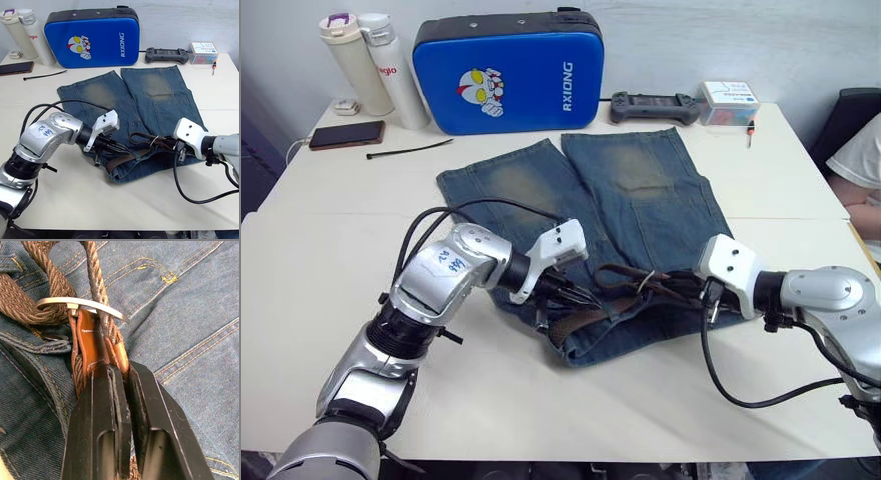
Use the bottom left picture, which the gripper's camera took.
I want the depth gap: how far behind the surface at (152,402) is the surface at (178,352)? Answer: 11.3 centimeters.
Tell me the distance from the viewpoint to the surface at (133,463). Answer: 8.1 centimeters.
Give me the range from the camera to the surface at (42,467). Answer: 10.9 centimeters.
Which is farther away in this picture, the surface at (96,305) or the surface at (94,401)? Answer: The surface at (96,305).
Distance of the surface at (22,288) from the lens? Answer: 13.6 centimeters.
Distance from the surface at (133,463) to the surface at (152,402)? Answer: 3.3 centimeters.
